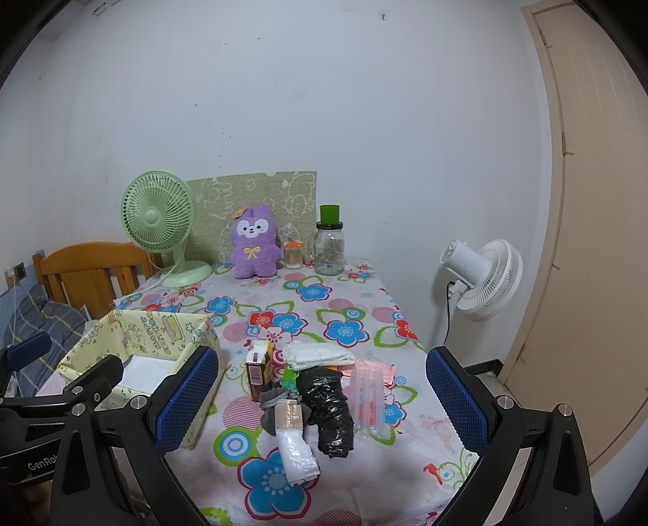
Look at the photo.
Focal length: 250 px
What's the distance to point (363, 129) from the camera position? about 25.9 inches
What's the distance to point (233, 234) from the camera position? about 26.6 inches
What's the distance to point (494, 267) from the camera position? about 24.7 inches
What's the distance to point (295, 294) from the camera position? about 22.6 inches
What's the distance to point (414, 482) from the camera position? about 7.0 inches
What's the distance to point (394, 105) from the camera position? about 24.6 inches
